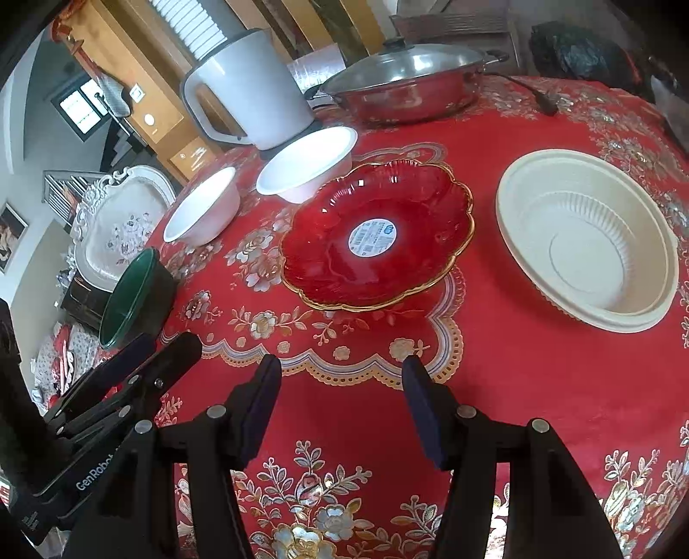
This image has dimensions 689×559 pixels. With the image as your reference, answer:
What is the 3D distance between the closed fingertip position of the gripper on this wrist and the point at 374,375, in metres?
0.047

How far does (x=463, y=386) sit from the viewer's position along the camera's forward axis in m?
0.140

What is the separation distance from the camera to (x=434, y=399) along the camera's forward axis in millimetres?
83

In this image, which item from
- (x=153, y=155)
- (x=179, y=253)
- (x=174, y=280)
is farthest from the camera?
(x=153, y=155)

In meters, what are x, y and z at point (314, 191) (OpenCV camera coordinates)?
(-0.029, -0.107, 0.269)

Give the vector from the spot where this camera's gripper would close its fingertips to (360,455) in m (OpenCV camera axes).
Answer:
(0.010, 0.065, 0.014)

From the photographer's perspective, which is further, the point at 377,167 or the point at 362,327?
the point at 377,167

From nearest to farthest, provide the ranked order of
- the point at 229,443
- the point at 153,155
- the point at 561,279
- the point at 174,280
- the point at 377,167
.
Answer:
the point at 229,443, the point at 561,279, the point at 377,167, the point at 174,280, the point at 153,155

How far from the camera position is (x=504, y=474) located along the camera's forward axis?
10.0 centimetres

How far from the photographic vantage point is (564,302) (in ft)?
0.306

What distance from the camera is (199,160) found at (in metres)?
1.043

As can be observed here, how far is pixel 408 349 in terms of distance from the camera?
0.167 metres

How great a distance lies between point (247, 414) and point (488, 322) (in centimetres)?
14.8

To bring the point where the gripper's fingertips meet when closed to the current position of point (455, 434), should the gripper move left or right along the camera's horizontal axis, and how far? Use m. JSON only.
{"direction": "right", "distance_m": 0.034}

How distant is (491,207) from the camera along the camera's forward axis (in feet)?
0.636

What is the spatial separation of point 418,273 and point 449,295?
0.027 metres

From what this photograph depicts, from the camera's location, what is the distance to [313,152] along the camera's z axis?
0.317 meters

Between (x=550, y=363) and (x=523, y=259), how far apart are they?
2.74 inches

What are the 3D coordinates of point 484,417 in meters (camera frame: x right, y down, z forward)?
(0.046, 0.040, 0.070)

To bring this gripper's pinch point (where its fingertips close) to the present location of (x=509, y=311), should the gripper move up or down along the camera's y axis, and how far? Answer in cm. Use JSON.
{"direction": "up", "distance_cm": 2.4}

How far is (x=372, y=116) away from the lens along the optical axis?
12.25 inches

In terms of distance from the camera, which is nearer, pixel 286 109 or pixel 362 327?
pixel 362 327

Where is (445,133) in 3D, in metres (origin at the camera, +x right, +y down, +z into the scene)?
(0.131, -0.200, 0.273)

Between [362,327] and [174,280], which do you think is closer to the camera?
[362,327]

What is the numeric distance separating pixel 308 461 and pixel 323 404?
4.3 cm

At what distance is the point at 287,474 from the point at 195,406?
12.5cm

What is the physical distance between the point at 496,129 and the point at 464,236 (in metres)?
0.214
